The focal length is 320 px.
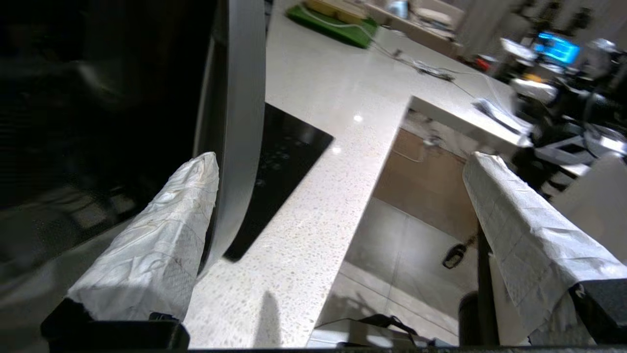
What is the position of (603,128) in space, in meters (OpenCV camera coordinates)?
(0.476, -0.088, 0.518)

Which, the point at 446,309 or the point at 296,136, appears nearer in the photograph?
the point at 296,136

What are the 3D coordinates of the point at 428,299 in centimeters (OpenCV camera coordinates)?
(49.1, 50.0, 136.0)

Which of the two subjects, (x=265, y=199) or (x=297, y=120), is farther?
(x=297, y=120)

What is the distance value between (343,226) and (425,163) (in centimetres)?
182.7

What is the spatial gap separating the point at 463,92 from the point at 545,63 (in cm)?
155.4

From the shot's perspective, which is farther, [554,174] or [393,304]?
[393,304]

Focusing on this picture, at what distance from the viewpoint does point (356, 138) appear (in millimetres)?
594

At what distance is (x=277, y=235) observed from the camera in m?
0.383

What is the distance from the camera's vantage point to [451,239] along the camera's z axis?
5.469ft

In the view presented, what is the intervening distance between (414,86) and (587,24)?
2299mm

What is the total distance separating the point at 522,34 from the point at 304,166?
2.814 metres

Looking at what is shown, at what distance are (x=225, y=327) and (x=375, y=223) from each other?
4.368ft

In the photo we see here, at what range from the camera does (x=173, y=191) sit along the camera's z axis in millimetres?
98

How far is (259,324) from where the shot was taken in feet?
0.994

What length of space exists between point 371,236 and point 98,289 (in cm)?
148.5

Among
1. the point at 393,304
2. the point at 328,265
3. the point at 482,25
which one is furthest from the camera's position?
the point at 482,25

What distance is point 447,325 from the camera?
1299 mm

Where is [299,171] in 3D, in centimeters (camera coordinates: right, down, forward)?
(-2.1, -1.5, 46.9)

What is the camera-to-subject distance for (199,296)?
11.94 inches

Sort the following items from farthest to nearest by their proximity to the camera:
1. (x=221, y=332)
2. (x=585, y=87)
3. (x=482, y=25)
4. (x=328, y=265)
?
(x=482, y=25) > (x=585, y=87) > (x=328, y=265) > (x=221, y=332)

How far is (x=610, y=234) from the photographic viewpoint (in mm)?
328

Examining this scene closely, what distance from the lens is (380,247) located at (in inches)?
57.90
